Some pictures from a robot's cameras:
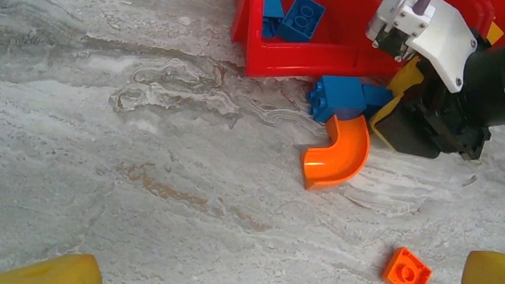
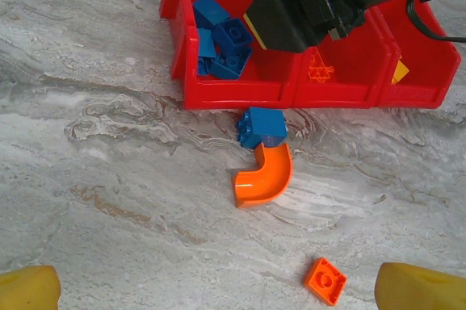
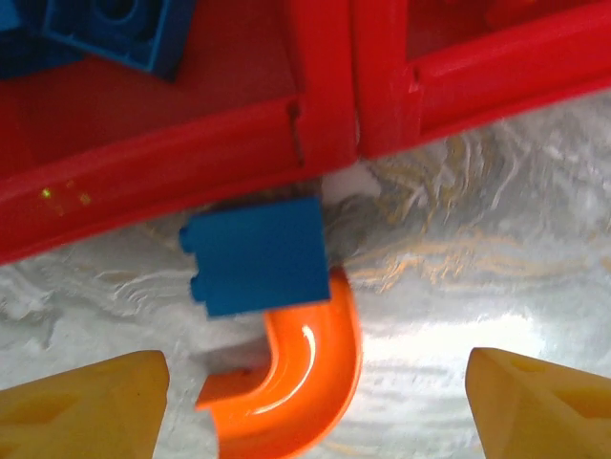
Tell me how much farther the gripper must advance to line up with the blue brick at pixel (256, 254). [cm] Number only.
2.7
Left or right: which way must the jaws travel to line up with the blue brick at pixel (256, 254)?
left
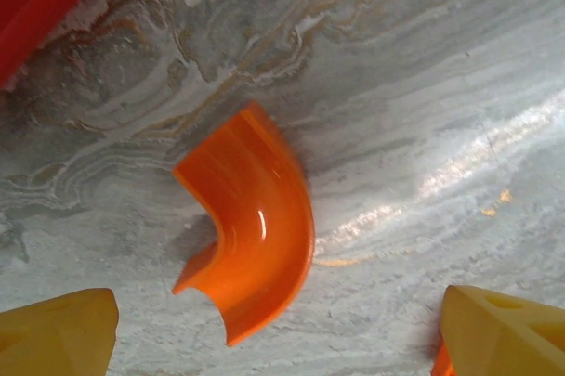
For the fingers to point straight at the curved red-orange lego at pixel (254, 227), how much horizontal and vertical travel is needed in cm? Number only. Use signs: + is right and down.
(-0.8, -0.2)
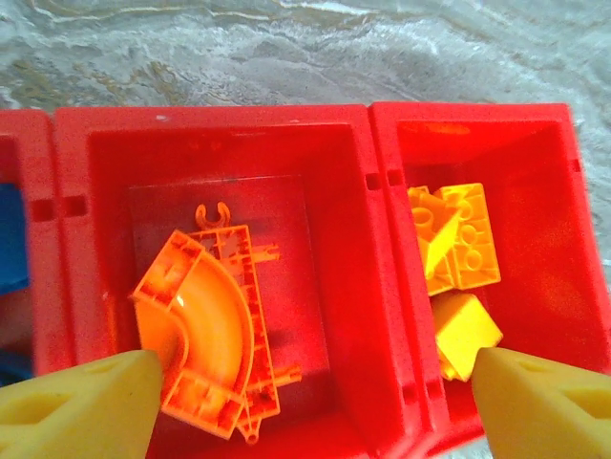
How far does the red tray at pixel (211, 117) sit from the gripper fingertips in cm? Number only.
9.9
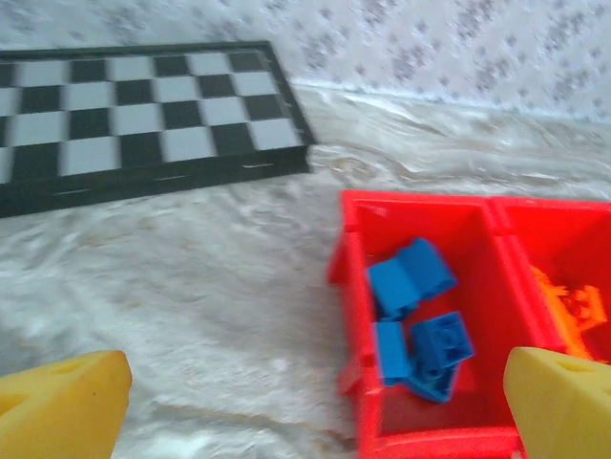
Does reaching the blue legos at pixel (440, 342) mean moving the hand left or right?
right
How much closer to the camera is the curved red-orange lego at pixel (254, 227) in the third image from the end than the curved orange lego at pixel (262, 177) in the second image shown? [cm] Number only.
19.3
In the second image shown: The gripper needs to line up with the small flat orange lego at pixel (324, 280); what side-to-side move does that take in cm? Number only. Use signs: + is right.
10.4
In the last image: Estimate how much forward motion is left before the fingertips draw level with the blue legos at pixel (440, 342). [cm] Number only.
13.0
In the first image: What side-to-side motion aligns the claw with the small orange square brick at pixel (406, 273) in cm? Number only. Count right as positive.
10.6
